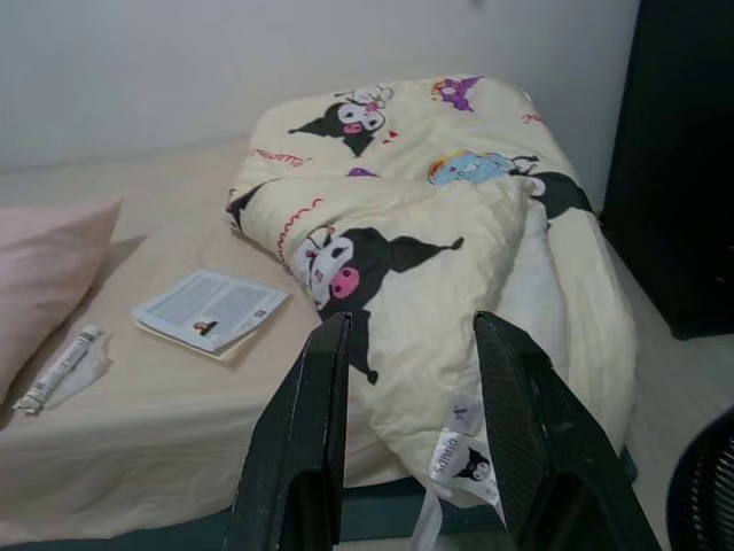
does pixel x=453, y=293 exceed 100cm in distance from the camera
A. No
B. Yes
A
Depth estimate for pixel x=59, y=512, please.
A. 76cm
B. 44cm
A
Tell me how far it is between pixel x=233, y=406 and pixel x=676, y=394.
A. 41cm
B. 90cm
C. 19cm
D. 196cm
B
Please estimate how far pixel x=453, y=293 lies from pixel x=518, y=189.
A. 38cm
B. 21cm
B
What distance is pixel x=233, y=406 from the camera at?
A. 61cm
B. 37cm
A
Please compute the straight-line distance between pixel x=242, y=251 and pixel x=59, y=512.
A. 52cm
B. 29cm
A
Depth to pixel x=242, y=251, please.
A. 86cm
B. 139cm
A
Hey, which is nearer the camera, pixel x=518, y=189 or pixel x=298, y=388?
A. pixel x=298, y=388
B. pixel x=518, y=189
A
